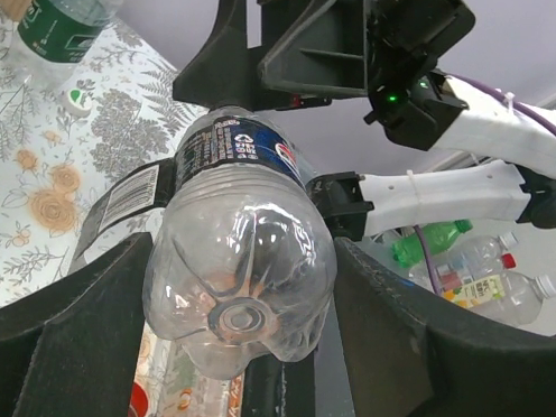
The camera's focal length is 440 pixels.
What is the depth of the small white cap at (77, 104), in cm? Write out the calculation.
Actual size ≈ 3.6 cm
Endpoints: (65, 89), (87, 116)
Apparent size = √((87 − 65)² + (116 − 89)²) = 35 px
Distance from the camera = focal length × actual size / apparent size = 440 × 3.6 / 35 = 45.3 cm
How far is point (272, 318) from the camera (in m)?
0.124
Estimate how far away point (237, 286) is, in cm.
11.8
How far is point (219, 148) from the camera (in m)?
0.155
